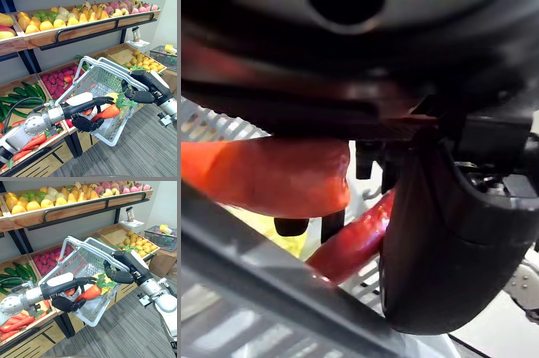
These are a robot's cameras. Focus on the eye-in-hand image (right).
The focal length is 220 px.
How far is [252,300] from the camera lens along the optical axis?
0.07 meters

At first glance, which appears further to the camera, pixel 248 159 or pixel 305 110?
pixel 248 159

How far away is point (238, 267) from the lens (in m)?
0.07

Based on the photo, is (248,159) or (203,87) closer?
(203,87)

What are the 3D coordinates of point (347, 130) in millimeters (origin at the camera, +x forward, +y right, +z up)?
(77, -4, 16)

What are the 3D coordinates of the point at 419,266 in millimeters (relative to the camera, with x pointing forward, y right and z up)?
(59, 16, -23)

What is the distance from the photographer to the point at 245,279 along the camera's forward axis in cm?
6.8

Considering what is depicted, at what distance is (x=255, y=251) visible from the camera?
7.3 centimetres

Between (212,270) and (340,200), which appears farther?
(340,200)

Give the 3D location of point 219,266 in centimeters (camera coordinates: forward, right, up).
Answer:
(6.4, -4.1, -2.6)

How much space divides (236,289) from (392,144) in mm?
87

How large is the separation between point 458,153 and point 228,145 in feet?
0.31

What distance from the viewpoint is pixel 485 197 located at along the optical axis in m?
0.04

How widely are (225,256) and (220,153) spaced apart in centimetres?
5.2

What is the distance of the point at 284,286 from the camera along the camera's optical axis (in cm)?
7.4

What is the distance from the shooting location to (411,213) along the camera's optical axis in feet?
0.20

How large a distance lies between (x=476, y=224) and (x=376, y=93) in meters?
0.04

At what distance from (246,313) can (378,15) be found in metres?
0.10

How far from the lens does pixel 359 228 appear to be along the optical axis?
0.399 ft

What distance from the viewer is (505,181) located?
51mm

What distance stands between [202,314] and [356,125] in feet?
0.27
